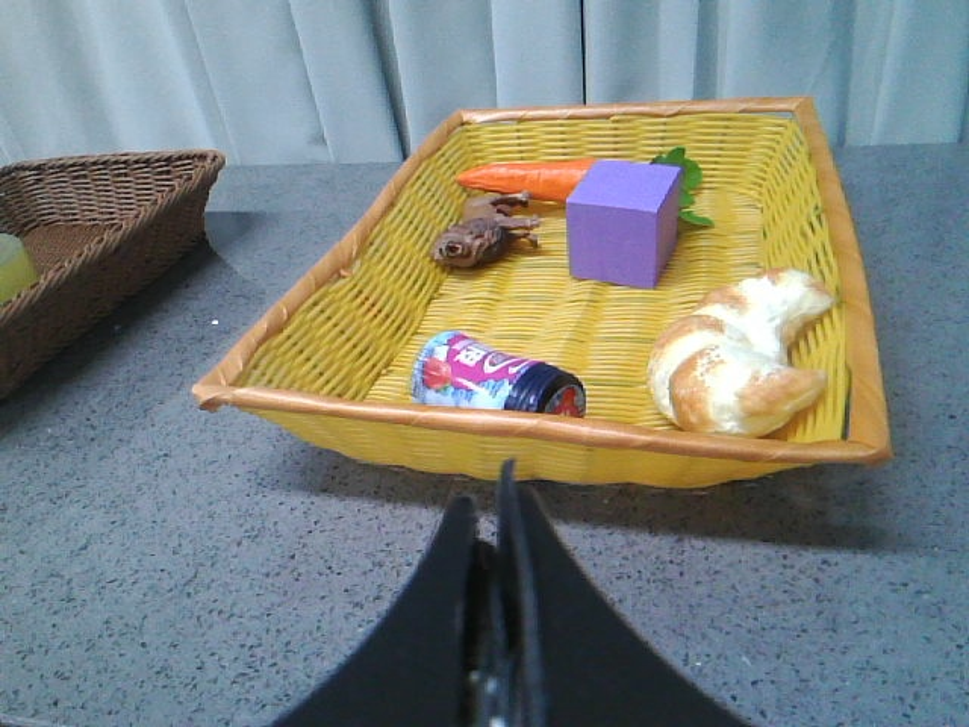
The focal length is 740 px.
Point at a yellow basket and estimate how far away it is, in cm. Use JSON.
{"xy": [324, 364], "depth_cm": 41.3}
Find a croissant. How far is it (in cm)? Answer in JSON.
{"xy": [721, 374], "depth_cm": 32.5}
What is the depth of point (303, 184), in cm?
77.4
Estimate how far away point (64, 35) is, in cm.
81.9
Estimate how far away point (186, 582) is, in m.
0.33
